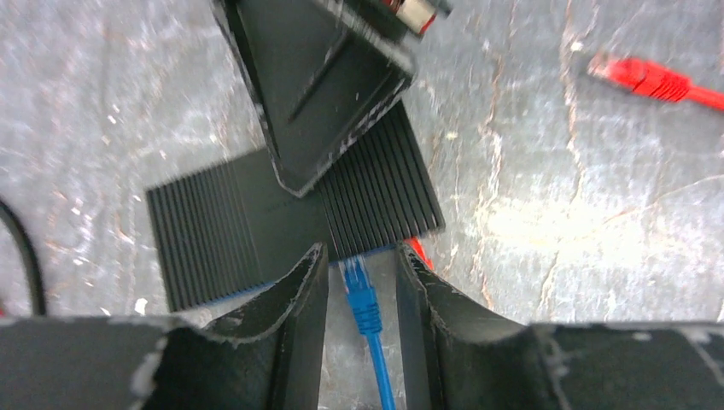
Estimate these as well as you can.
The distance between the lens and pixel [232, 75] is 22.1 centimeters.
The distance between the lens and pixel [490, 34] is 19.9 centimeters.
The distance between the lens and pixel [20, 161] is 23.9 centimeters.
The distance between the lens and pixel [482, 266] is 18.4 centimeters.
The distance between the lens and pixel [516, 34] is 19.6 centimeters.
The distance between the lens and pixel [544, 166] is 18.5 centimeters.
